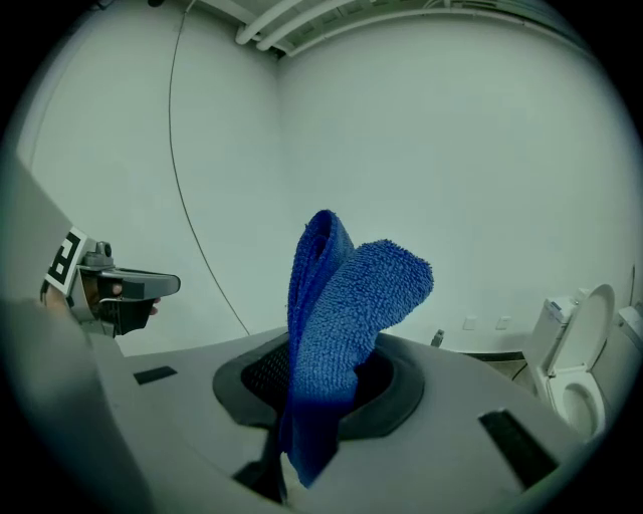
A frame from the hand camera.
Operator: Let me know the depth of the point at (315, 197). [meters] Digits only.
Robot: 1.085
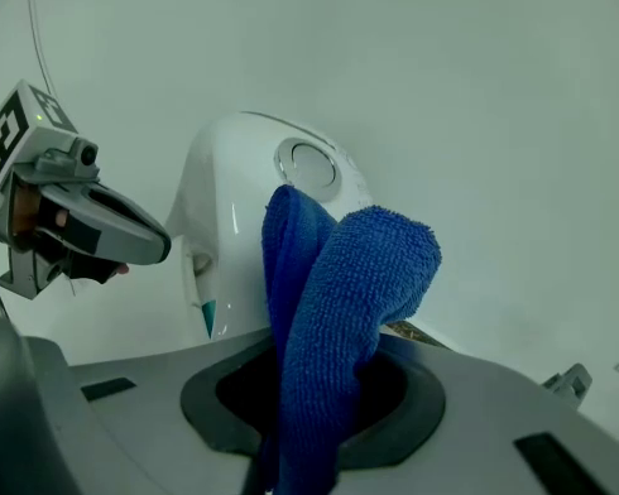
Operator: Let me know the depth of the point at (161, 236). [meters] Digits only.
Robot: 0.127
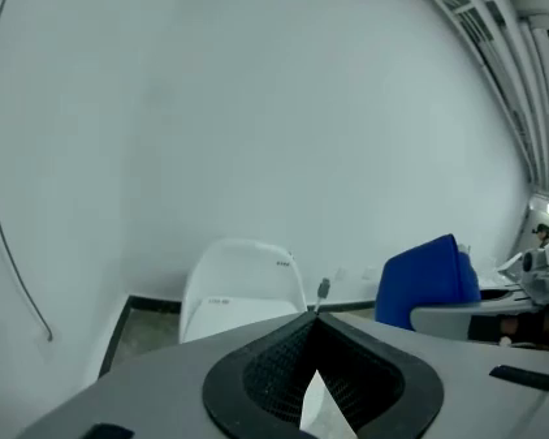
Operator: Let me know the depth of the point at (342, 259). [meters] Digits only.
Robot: 1.228
